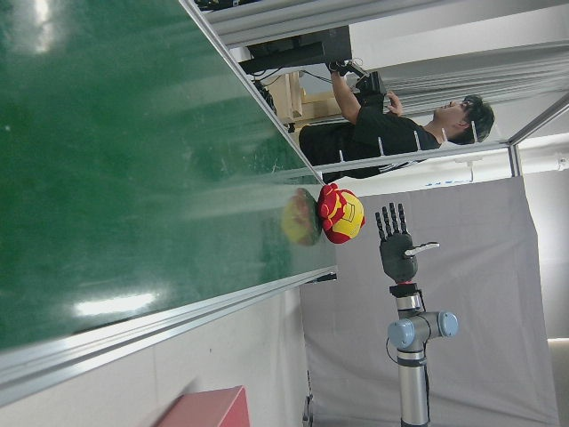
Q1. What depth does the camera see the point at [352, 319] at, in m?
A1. It's roughly 1.704 m from the lens.

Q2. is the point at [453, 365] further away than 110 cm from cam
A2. yes

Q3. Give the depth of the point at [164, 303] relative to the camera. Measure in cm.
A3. That's 25.6 cm.

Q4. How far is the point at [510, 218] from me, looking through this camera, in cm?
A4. 157.3 cm or so.

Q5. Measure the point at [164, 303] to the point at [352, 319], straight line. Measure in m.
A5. I'd say 1.539 m.

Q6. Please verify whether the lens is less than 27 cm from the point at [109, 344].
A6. yes

